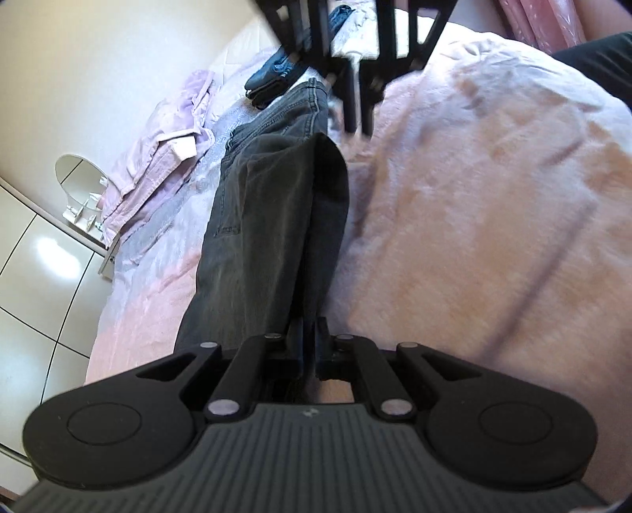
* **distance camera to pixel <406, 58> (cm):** 16.8
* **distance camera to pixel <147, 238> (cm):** 88.9
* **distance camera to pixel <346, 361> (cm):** 9.7
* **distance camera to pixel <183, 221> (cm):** 63.2
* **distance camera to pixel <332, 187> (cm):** 17.9
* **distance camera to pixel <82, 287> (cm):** 159.6
